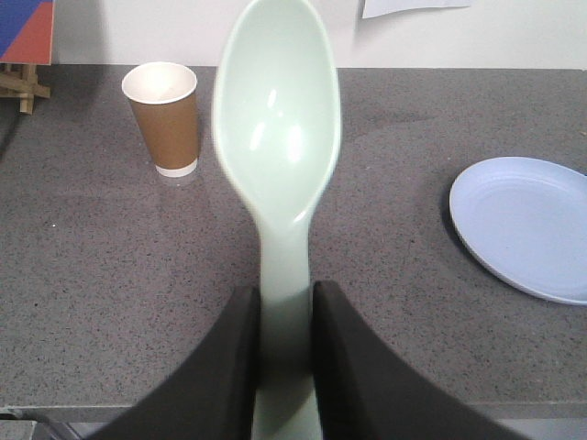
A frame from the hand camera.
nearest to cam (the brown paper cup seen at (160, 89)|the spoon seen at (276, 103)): The spoon
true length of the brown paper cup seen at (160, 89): 14.4 cm
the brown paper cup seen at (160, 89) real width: 7.1 cm
